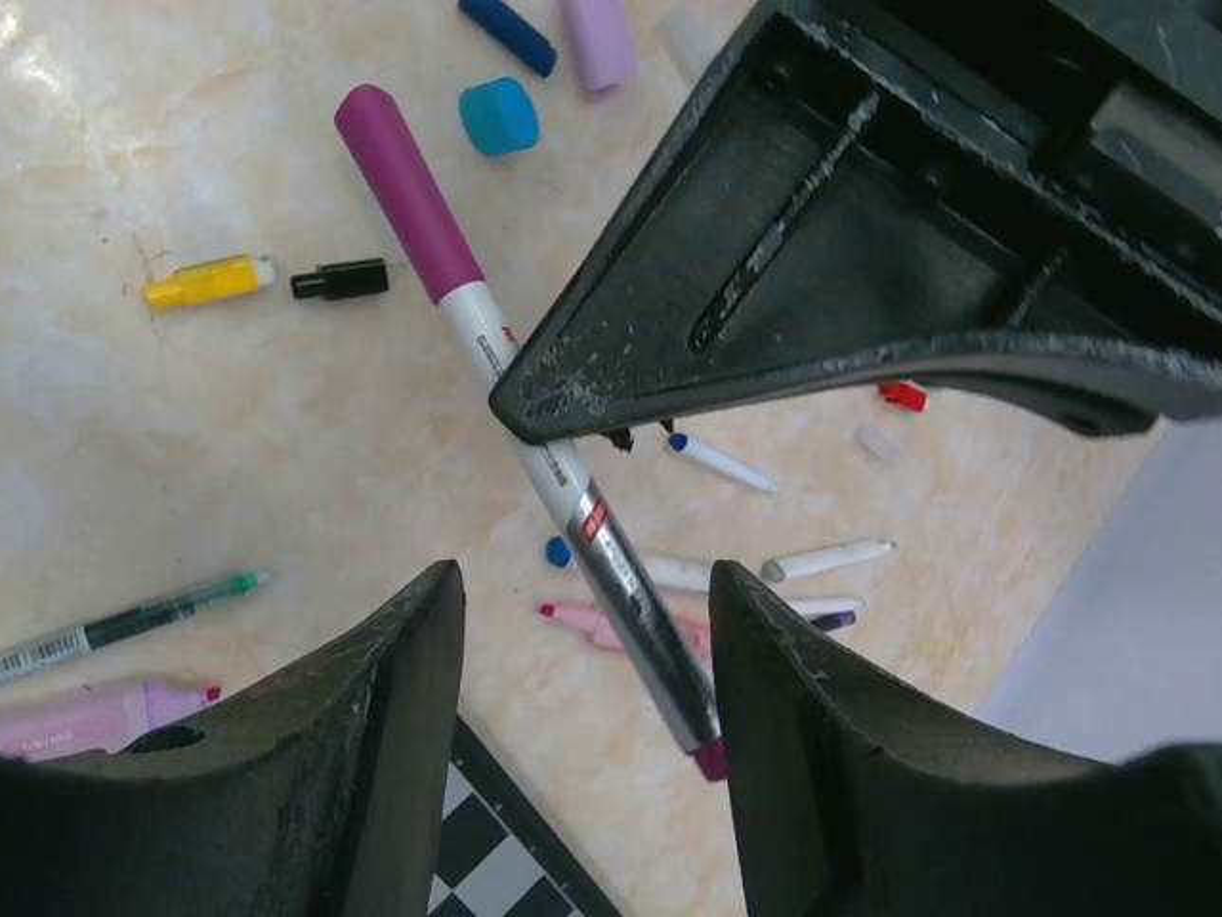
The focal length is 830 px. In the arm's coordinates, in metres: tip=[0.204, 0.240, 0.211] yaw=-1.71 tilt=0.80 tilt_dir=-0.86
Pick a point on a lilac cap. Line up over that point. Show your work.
Lilac cap: pixel (369, 123)
Where the gripper would land: (587, 578)
Error right in the picture ≈ -0.021 m
Error up in the picture ≈ 0.078 m
Picture right, in the arm's axes = (cos(yaw), sin(yaw)) = (cos(-1.71), sin(-1.71)) = (-0.139, -0.990)
Picture up, in the arm's axes = (-sin(yaw), cos(yaw)) = (0.990, -0.139)
Move = error right · picture right + error up · picture up = -0.021 · (-0.139, -0.990) + 0.078 · (0.990, -0.139) = (0.080, 0.010) m
New position = tip + move = (0.204, 0.240) + (0.080, 0.010) = (0.284, 0.250) m
Length of the move = √(0.080² + 0.010²) = 0.081 m
Lined up already (within 0.02 m)? 0.081 ≥ 0.02, so no
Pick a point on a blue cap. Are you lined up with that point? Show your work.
Blue cap: pixel (493, 104)
Where the gripper would land: (587, 578)
Error right in the picture ≈ 0.073 m (measured parallel to the ground, though from here the point appears left of the landing spot)
Error up in the picture ≈ 0.100 m
Picture right, in the arm's axes = (cos(yaw), sin(yaw)) = (cos(-1.71), sin(-1.71)) = (-0.139, -0.990)
Picture up, in the arm's axes = (-sin(yaw), cos(yaw)) = (0.990, -0.139)
Move = error right · picture right + error up · picture up = 0.073 · (-0.139, -0.990) + 0.100 · (0.990, -0.139) = (0.089, -0.086) m
New position = tip + move = (0.204, 0.240) + (0.089, -0.086) = (0.293, 0.154) m
Length of the move = √(0.089² + (-0.086)²) = 0.124 m
Lined up (within 0.02 m)? 0.124 ≥ 0.02, so no
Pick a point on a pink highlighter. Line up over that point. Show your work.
Pink highlighter: pixel (100, 717)
Where the gripper would land: (587, 578)
Error right in the picture ≈ -0.081 m
Error up in the picture ≈ -0.105 m
Picture right, in the arm's axes = (cos(yaw), sin(yaw)) = (cos(-1.71), sin(-1.71)) = (-0.139, -0.990)
Picture up, in the arm's axes = (-sin(yaw), cos(yaw)) = (0.990, -0.139)
Move = error right · picture right + error up · picture up = -0.081 · (-0.139, -0.990) + (-0.105) · (0.990, -0.139) = (-0.093, 0.095) m
New position = tip + move = (0.204, 0.240) + (-0.093, 0.095) = (0.111, 0.335) m
Length of the move = √((-0.093)² + 0.095²) = 0.133 m
Lined up already (within 0.02 m)? 0.133 ≥ 0.02, so no
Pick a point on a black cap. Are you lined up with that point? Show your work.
Black cap: pixel (358, 277)
Where the gripper would land: (587, 578)
Error right in the picture ≈ 0.024 m (measured parallel to the ground, though from here the point appears left of the landing spot)
Error up in the picture ≈ 0.039 m
Picture right, in the arm's axes = (cos(yaw), sin(yaw)) = (cos(-1.71), sin(-1.71)) = (-0.139, -0.990)
Picture up, in the arm's axes = (-sin(yaw), cos(yaw)) = (0.990, -0.139)
Move = error right · picture right + error up · picture up = 0.024 · (-0.139, -0.990) + 0.039 · (0.990, -0.139) = (0.035, -0.029) m
New position = tip + move = (0.204, 0.240) + (0.035, -0.029) = (0.239, 0.211) m
Length of the move = √(0.035² + (-0.029)²) = 0.045 m
Lined up (within 0.02 m)? 0.045 ≥ 0.02, so no
